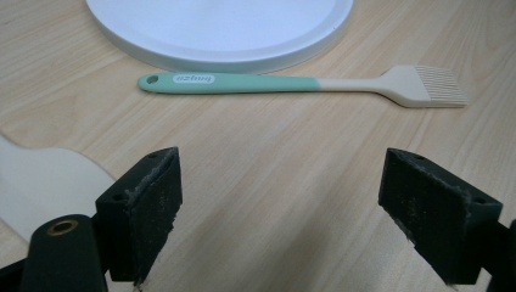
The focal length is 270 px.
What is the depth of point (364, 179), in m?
0.140
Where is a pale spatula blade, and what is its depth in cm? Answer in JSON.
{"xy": [43, 183], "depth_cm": 12.8}
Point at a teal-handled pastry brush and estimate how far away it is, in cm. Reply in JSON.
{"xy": [292, 83], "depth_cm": 16.2}
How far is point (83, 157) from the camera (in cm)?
13.6
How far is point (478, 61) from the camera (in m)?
0.193
